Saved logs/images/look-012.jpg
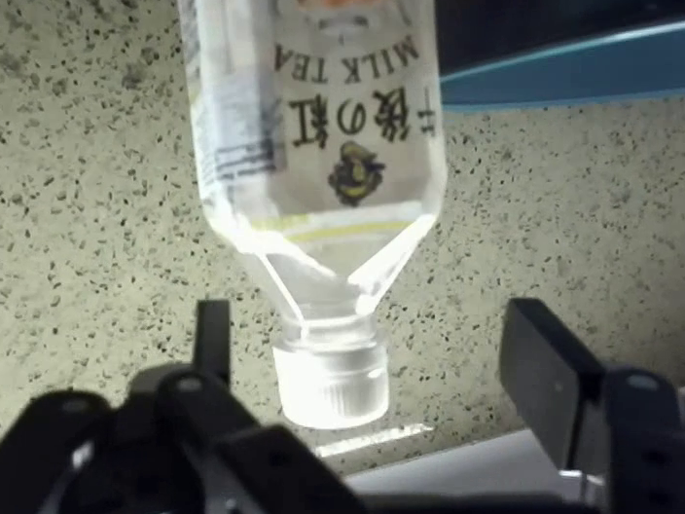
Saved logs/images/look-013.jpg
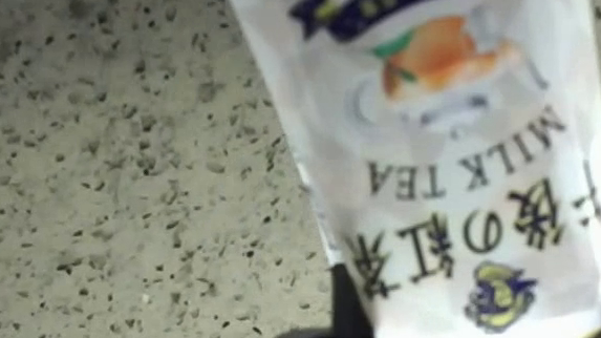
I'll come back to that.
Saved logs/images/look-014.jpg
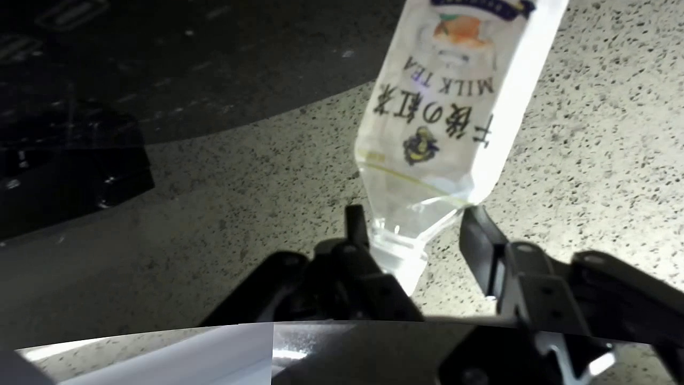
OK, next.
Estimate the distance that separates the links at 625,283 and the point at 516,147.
8.5 inches
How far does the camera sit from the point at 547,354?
2.9 inches
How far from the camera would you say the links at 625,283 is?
4.2 inches
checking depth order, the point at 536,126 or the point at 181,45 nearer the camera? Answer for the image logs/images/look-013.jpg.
The point at 536,126
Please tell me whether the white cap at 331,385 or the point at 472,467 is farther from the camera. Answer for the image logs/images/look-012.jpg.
The point at 472,467
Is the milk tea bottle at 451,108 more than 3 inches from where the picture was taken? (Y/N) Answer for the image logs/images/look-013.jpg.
Y
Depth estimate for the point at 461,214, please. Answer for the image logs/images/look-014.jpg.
5.8 inches
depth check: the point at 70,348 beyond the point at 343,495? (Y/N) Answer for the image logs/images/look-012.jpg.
Y
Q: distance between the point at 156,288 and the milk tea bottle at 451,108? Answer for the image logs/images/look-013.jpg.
5.7 inches
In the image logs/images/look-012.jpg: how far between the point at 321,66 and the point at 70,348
7.6 inches
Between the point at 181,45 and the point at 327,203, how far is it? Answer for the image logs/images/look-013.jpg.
4.5 inches
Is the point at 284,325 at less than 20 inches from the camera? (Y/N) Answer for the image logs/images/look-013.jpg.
Y
